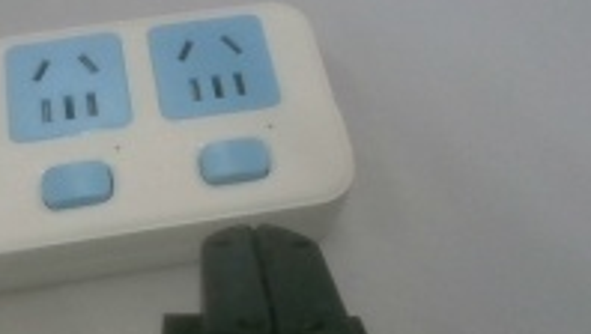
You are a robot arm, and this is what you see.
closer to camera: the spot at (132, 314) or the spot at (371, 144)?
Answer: The nearer one is the spot at (132, 314).
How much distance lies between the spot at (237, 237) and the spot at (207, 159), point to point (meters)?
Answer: About 0.069 m.
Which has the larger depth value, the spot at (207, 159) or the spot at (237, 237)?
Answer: The spot at (207, 159), by depth.
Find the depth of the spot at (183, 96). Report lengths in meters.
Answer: Roughly 0.183 m.
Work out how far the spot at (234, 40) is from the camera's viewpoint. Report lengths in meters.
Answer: Roughly 0.195 m from the viewpoint.
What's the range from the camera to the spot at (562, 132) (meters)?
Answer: Close to 0.232 m.
